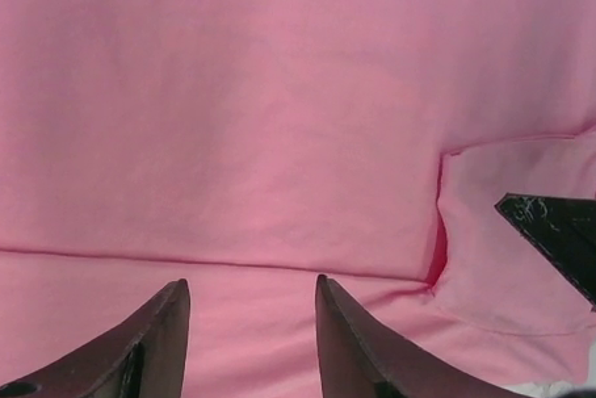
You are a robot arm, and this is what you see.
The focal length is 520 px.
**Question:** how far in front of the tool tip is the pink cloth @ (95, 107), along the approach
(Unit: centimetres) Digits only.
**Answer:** 12.4

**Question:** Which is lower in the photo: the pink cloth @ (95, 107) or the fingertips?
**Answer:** the fingertips

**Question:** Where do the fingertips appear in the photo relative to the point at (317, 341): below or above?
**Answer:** above

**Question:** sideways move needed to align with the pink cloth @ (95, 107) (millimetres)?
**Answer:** 76 to the left

